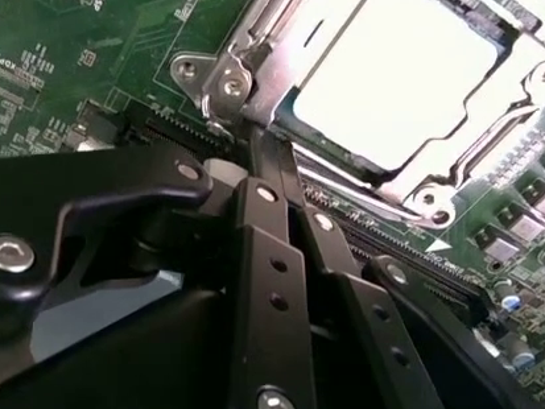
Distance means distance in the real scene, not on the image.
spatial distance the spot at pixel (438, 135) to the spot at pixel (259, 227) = 0.07 meters
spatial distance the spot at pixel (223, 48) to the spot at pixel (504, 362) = 0.16 meters
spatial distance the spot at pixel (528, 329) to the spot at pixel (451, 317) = 0.11 meters
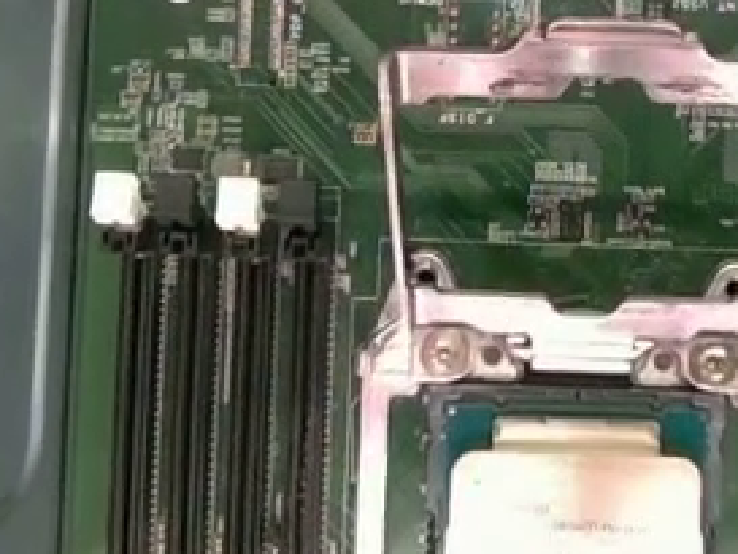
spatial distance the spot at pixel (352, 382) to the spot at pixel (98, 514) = 0.05 meters
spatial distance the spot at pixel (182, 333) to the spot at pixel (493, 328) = 0.05 meters
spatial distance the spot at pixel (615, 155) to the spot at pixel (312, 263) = 0.06 meters
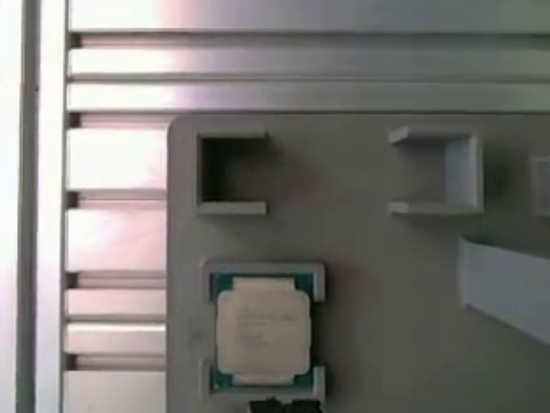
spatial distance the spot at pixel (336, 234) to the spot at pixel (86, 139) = 0.13 meters
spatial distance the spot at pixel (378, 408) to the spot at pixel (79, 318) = 0.15 meters
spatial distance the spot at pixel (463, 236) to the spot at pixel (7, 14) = 0.25 meters
